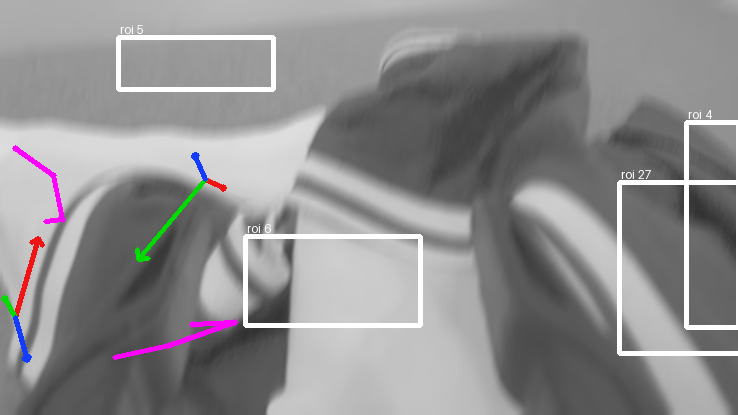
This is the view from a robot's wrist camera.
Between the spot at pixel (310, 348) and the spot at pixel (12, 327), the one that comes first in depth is the spot at pixel (310, 348).
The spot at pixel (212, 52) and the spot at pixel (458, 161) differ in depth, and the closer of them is the spot at pixel (458, 161).
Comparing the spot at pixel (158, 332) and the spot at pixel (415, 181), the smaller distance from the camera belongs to the spot at pixel (158, 332).
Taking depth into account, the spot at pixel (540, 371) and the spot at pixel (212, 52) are 30.5 cm apart.
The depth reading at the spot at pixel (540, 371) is 7.9 cm.
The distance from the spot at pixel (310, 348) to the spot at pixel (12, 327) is 9.3 cm.
